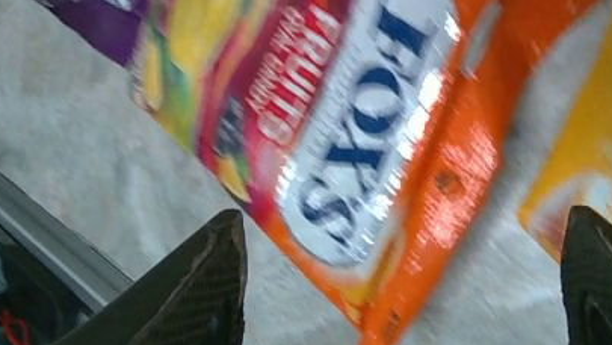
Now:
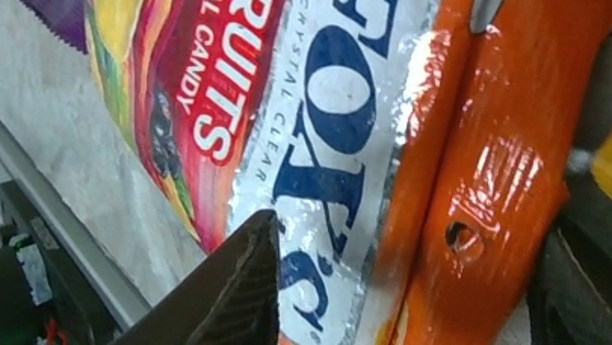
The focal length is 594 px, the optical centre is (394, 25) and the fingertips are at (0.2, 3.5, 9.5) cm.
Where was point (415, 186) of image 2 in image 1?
[422, 156]
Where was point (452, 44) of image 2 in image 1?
[453, 82]
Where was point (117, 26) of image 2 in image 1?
[194, 52]
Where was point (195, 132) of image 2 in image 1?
[263, 126]
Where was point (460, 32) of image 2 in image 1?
[457, 76]
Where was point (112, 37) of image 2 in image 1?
[187, 59]
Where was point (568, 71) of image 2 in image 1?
[507, 100]
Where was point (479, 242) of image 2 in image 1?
[455, 186]
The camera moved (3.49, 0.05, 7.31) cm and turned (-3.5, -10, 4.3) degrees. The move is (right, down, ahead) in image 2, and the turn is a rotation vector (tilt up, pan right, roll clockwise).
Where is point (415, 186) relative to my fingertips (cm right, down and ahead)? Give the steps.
Match in image 1: (422, 156)
Lens distortion: small
Corrected for the turn = (422, 156) rotated by (3.5, 10, -4.3) degrees = (535, 115)
Shift in x = 535 - 415 = 120 px
Pixels from centre = 535 - 394 = 141 px
Depth = (focal length × move right - pixels from centre × move ahead) / shift = (594 × 3.49 - 141 × 7.31) / 120 = (2073.06 - 1030.71) / 120 = 1042.35 / 120 = 8.7 cm
Right of the camera = (x - centre x) × depth / focal length = (415 - 394) × 8.7 / 594 = 0.3 cm
Down from the camera = (y - centre y) × depth / focal length = (186 - 25) × 8.7 / 594 = 2.4 cm
Offset = (right, down, depth) - fingertips = (0.3, 2.4, 8.7) - (0.2, 3.5, 9.5) = (0.1, -1.1, -0.8) cm
Is that point where the fingertips would close? maybe
